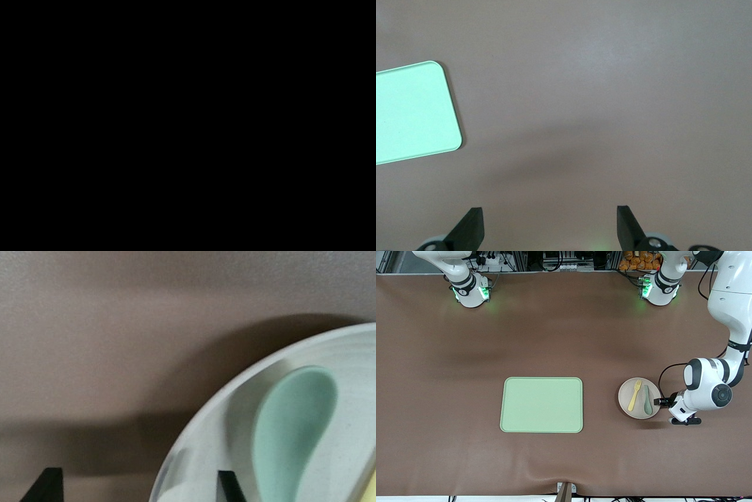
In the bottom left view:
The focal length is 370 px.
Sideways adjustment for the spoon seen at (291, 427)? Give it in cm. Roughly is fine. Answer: right by 7 centimetres
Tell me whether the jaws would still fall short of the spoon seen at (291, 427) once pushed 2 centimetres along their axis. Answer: no
